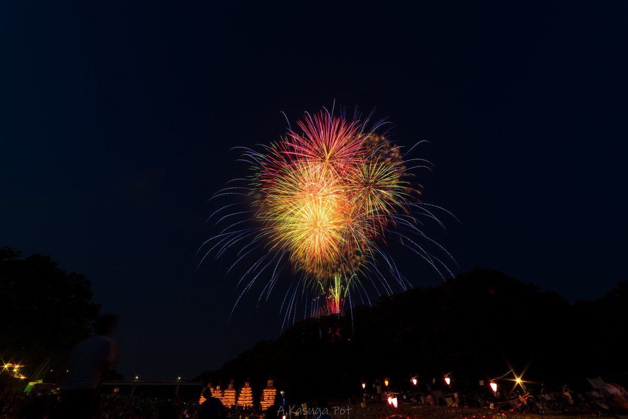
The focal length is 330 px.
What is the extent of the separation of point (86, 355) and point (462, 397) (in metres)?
23.0

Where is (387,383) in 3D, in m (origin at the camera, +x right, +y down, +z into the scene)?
(5.80, 13.68, 26.39)

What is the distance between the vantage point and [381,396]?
27.2 metres

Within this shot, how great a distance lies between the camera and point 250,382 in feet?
177

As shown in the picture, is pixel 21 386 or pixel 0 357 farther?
pixel 21 386

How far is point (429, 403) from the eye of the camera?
23.3m

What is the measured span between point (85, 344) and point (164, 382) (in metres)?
61.6

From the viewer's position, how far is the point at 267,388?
141ft

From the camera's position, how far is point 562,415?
1523 centimetres

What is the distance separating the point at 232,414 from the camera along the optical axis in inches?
893

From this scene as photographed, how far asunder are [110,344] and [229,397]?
169ft

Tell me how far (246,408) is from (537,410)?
29.3 meters

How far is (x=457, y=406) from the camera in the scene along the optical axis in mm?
20672

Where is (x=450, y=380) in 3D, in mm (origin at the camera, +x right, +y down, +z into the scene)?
(9721, 12137, 23766)

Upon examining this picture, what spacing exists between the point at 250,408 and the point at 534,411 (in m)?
32.3

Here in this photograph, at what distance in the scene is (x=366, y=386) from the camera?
109 ft

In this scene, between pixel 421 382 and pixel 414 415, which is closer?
pixel 414 415

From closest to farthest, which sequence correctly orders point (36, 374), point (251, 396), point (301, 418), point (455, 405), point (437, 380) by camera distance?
point (301, 418), point (455, 405), point (437, 380), point (36, 374), point (251, 396)

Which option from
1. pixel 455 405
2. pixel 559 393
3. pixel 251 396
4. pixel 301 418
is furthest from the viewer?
pixel 251 396

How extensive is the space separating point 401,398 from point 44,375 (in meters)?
52.0

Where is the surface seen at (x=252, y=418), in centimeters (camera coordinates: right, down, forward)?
(-324, 1099, 1762)

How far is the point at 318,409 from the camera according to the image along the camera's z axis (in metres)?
5.84
